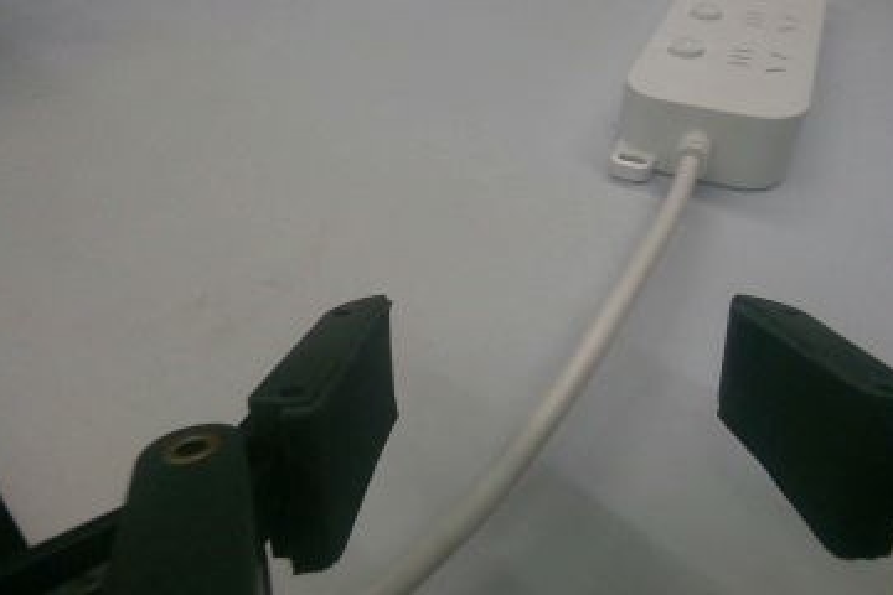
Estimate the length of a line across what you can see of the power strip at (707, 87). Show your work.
Actual span ≈ 6.2 cm
Endpoints: (629, 76), (808, 102)
Span in pixels = sqrt((808 - 629)^2 + (102 - 76)^2) = 181 px
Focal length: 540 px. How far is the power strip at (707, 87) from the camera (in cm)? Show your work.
Distance from the camera = focal length * actual span / span in pixels = 540 * 6.2 / 181 = 18.5 cm
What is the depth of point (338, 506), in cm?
7.2
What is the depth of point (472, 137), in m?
0.23
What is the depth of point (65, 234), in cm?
20.2
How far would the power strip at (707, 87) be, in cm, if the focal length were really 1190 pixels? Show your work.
Distance from the camera = focal length * actual span / span in pixels = 1190 * 6.2 / 181 = 40.8 cm
